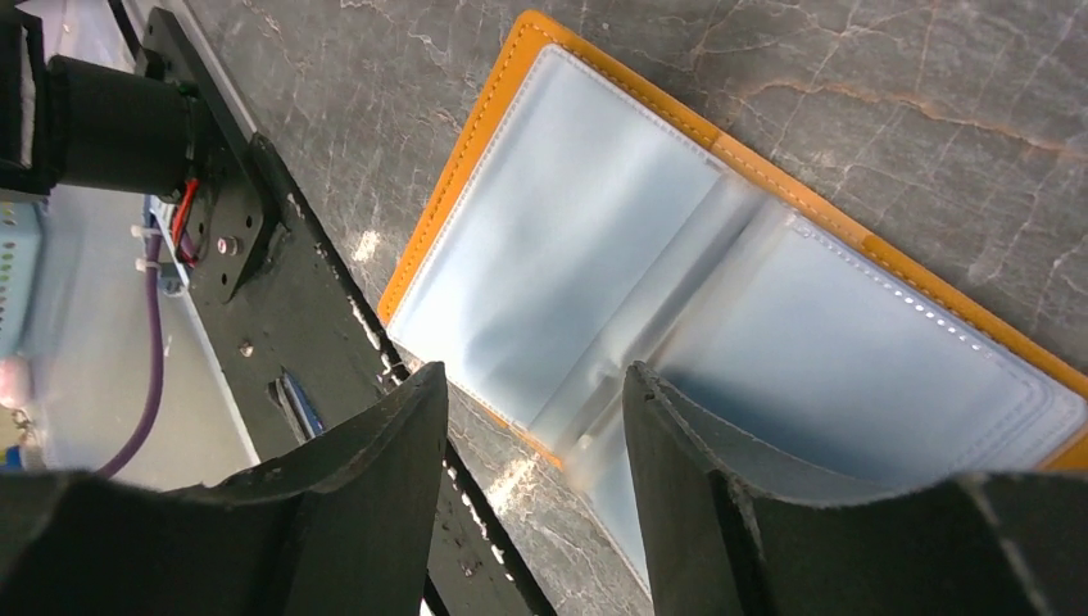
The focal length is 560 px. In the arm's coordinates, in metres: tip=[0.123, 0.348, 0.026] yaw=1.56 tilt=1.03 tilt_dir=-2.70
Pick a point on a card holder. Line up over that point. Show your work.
Card holder: at (621, 244)
Where the gripper would land: (556, 368)
Error right in the picture ≈ 0.022 m
Error up in the picture ≈ 0.033 m
Picture right, in the arm's axes = (cos(yaw), sin(yaw)) = (cos(1.56), sin(1.56)) = (0.011, 1.000)
Picture up, in the arm's axes = (-sin(yaw), cos(yaw)) = (-1.000, 0.011)
Move = error right * picture right + error up * picture up = 0.022 * (0.011, 1.000) + 0.033 * (-1.000, 0.011) = (-0.033, 0.022) m
New position = tip + move = (0.123, 0.348) + (-0.033, 0.022) = (0.090, 0.370) m
Distance to move = sqrt((-0.033)^2 + 0.022^2) = 0.040 m
Lined up before the move (within 0.02 m)? 0.040 >= 0.02, so no
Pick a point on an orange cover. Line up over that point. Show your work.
Orange cover: at (534, 32)
Where the gripper would land: (556, 368)
Error right in the picture ≈ -0.006 m
Error up in the picture ≈ 0.096 m
Picture right, in the arm's axes = (cos(yaw), sin(yaw)) = (cos(1.56), sin(1.56)) = (0.011, 1.000)
Picture up, in the arm's axes = (-sin(yaw), cos(yaw)) = (-1.000, 0.011)
Move = error right * picture right + error up * picture up = -0.006 * (0.011, 1.000) + 0.096 * (-1.000, 0.011) = (-0.096, -0.005) m
New position = tip + move = (0.123, 0.348) + (-0.096, -0.005) = (0.027, 0.343) m
Distance to move = sqrt((-0.096)^2 + (-0.005)^2) = 0.096 m
Lined up before the move (within 0.02 m)? 0.096 >= 0.02, so no
